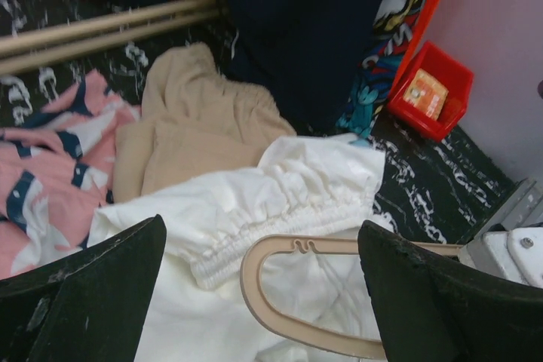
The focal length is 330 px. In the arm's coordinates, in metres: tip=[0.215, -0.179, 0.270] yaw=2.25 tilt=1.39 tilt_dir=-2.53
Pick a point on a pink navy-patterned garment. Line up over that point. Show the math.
Pink navy-patterned garment: pixel (31, 171)
Where the gripper would land: (193, 295)
Offset right in the picture: about -0.173 m
Offset up in the picture: about 0.111 m
Picture right, in the arm's axes = (cos(yaw), sin(yaw)) = (cos(2.25), sin(2.25)) = (-0.628, 0.778)
Picture up, in the arm's axes = (-sin(yaw), cos(yaw)) = (-0.778, -0.628)
Move = offset right * picture right + offset up * picture up = -0.173 * (-0.628, 0.778) + 0.111 * (-0.778, -0.628) = (0.022, -0.204) m
Target = tip + move = (0.215, -0.179) + (0.022, -0.204) = (0.237, -0.383) m
Length of the move = sqrt(0.022^2 + (-0.204)^2) = 0.205 m
Lined up before the move (within 0.02 m)? 0.205 >= 0.02, so no
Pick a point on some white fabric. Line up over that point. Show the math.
White fabric: pixel (304, 195)
Where the gripper would land: (193, 295)
Offset right in the picture: about 0.113 m
Offset up in the picture: about 0.117 m
Picture right, in the arm's axes = (cos(yaw), sin(yaw)) = (cos(2.25), sin(2.25)) = (-0.628, 0.778)
Picture up, in the arm's axes = (-sin(yaw), cos(yaw)) = (-0.778, -0.628)
Move = offset right * picture right + offset up * picture up = 0.113 * (-0.628, 0.778) + 0.117 * (-0.778, -0.628) = (-0.162, 0.014) m
Target = tip + move = (0.215, -0.179) + (-0.162, 0.014) = (0.053, -0.165) m
Length of the move = sqrt((-0.162)^2 + 0.014^2) = 0.163 m
Lined up before the move (within 0.02 m)? 0.163 >= 0.02, so no
